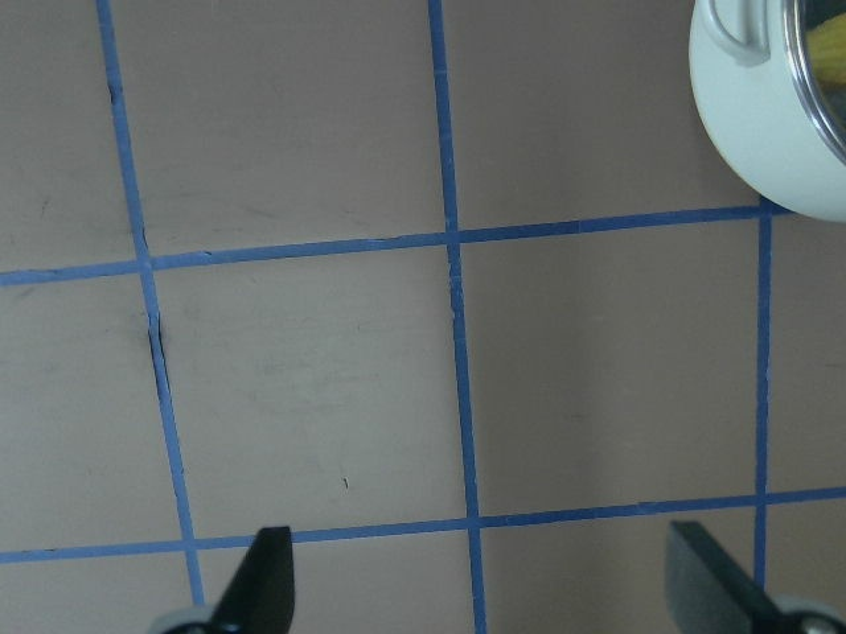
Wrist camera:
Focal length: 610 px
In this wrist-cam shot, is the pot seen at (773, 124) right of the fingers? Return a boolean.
True
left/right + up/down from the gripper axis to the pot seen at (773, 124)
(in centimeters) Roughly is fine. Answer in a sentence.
The in-plane displacement from the gripper axis to the pot seen at (773, 124) amounts to 19 cm right and 15 cm up.
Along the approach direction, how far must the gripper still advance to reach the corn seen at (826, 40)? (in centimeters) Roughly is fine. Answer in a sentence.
The approach-axis offset between the TCP and the corn seen at (826, 40) is 23 cm.
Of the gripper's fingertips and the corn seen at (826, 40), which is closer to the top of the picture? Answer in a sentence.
The corn seen at (826, 40) is closer to the top edge than the gripper's fingertips.
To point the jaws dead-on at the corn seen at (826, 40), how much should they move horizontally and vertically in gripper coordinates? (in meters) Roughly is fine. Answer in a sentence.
The in-plane displacement from the gripper axis to the corn seen at (826, 40) amounts to 0.23 m right and 0.21 m up.
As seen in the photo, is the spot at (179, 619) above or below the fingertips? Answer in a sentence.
In the photo, the spot at (179, 619) is below the fingertips.
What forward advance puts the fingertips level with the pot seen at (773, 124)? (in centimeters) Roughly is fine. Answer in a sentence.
Projected onto the approach axis, the distance from the fingertips to the pot seen at (773, 124) comes to 21 cm.
